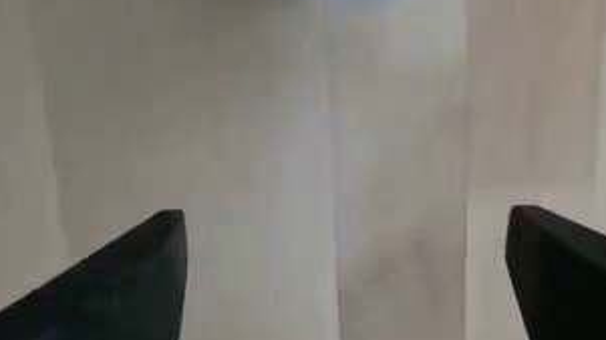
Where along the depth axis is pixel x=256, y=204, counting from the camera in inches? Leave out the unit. 8.9
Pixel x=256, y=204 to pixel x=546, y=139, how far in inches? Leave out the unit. 4.1
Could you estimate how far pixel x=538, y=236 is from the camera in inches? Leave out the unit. 3.8
